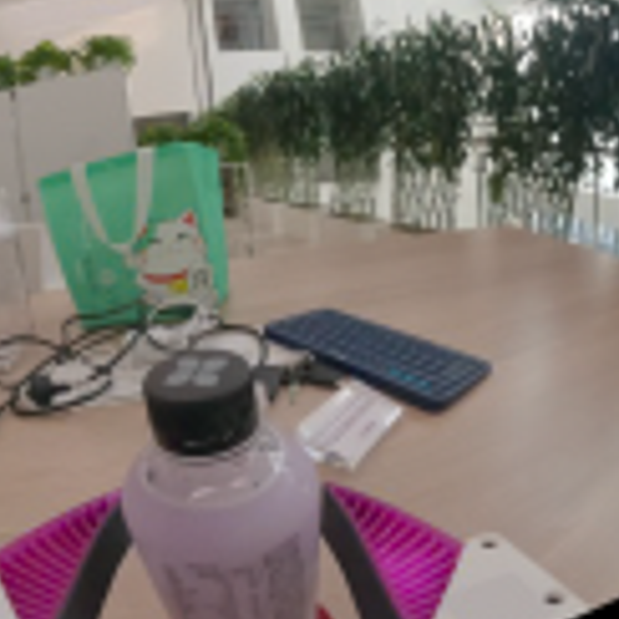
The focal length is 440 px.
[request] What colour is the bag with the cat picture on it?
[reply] The bag is green.
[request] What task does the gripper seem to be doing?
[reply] Grasping or holding a bottle
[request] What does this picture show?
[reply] A gripper with magenta ribbed fingers is around a capped bottle at a wooden table that also holds a keyboard, tangled cables, a small packet and a bag with a cat on it, with a row of plants behind.
[request] Looking at this photo, what's the depth of the blue keyboard at (383, 357)? Measure in inches.
[reply] Around 19.3 inches.
